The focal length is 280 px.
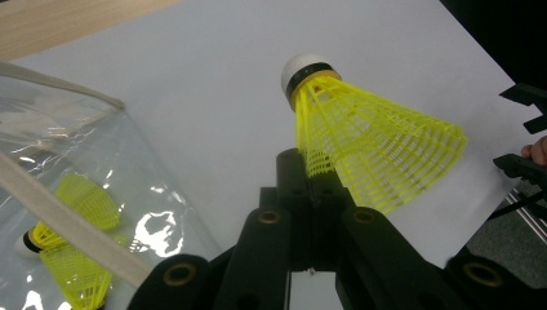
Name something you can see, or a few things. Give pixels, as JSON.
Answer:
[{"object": "yellow shuttlecock", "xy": [361, 144]}]

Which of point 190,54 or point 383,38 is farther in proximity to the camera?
point 383,38

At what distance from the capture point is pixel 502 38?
1.703 ft

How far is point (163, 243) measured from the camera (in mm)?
293

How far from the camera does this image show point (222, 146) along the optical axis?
1.116ft

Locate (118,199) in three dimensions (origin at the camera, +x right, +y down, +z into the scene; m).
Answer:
(-0.166, 0.047, 0.296)

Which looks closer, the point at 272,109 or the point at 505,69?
the point at 272,109

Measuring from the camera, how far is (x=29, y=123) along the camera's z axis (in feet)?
0.960

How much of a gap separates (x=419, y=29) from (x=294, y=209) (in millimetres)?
517

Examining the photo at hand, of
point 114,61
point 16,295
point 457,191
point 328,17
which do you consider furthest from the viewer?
point 328,17

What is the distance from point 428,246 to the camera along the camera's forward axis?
1.204ft

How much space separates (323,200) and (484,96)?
0.524 m

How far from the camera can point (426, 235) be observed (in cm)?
37.0

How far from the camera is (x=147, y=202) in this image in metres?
0.302

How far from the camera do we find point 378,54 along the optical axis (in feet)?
1.441

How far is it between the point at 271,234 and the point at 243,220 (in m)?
0.263

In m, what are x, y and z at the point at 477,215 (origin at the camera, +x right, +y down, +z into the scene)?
(0.292, 0.086, 0.397)

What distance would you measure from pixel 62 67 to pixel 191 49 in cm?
14.9
